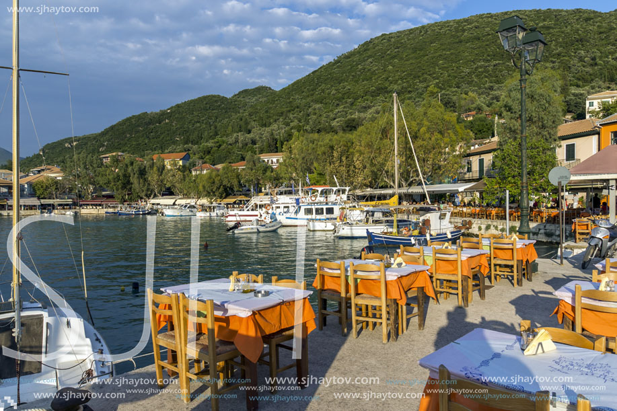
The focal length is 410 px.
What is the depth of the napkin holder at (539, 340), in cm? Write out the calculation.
Endpoints: (523, 353), (555, 345)
Real size ≈ 24.3 cm
Apparent size = √((555 - 523)² + (353 - 345)²) = 33 px
Distance from the camera = focal length · real size / apparent size = 410 · 24.3 / 33 = 301.9 cm
